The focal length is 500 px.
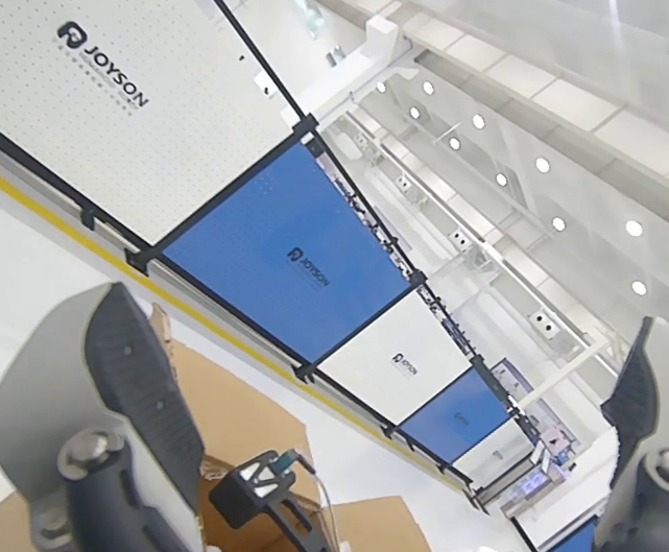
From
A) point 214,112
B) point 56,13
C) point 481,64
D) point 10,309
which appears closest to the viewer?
point 10,309

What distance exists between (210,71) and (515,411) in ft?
16.614

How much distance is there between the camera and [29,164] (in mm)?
2266

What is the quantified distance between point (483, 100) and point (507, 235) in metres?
2.762

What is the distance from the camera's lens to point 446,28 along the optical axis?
10.313 meters

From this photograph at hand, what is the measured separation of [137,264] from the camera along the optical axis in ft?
8.927

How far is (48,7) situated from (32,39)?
135mm

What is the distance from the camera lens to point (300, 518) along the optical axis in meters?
0.371

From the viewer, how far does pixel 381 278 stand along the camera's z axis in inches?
139.24

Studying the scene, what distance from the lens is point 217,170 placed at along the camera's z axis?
261.7 centimetres

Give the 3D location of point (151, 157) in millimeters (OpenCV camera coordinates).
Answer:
(-855, -561, 2456)

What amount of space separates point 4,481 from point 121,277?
2.131 m

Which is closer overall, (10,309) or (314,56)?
(10,309)

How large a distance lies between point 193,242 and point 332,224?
2.698ft

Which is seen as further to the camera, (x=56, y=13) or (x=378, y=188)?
(x=378, y=188)

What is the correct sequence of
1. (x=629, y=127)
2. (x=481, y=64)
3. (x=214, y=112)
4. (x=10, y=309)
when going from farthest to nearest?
(x=481, y=64), (x=629, y=127), (x=214, y=112), (x=10, y=309)

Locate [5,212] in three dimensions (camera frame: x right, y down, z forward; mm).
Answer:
(-1271, -246, 2041)

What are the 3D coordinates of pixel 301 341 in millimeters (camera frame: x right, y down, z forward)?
(-228, 472, 3608)

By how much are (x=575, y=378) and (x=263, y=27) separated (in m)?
9.293

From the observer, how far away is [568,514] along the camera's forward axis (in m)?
7.070

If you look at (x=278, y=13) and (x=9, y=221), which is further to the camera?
(x=278, y=13)

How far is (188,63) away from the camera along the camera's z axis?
2.271 metres

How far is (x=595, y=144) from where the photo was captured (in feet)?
28.783
